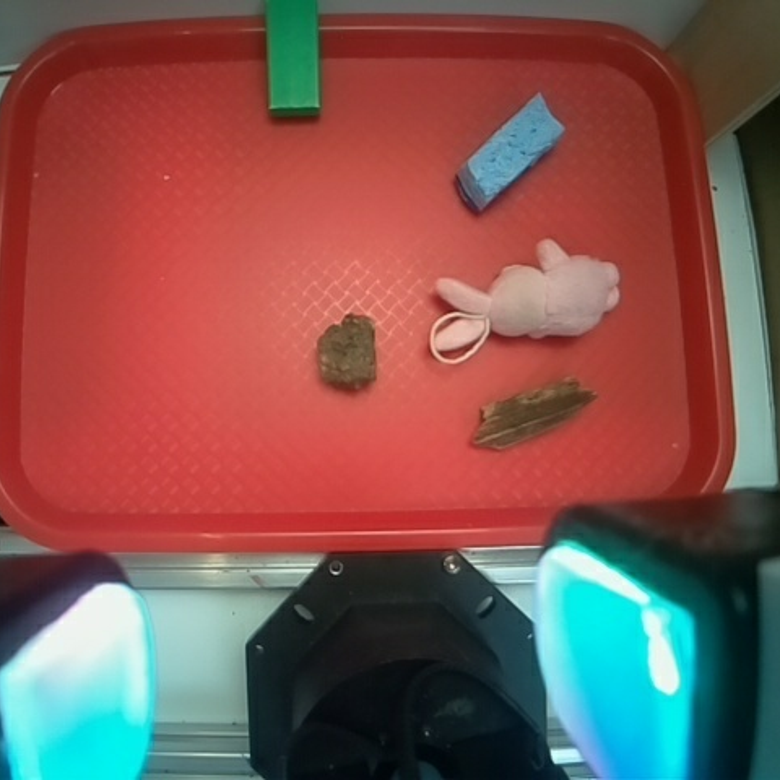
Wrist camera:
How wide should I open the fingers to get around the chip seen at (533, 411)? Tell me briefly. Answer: Around 26 millimeters across.
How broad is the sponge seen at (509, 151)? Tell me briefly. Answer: Just about 27 millimeters.
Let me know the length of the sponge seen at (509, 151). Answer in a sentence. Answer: I'd guess 67 millimeters.
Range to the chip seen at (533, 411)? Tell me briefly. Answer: Around 279 millimeters.
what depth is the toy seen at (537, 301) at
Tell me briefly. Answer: Looks like 260 millimeters.
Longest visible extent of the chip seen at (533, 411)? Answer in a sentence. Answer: It measures roughly 66 millimeters.
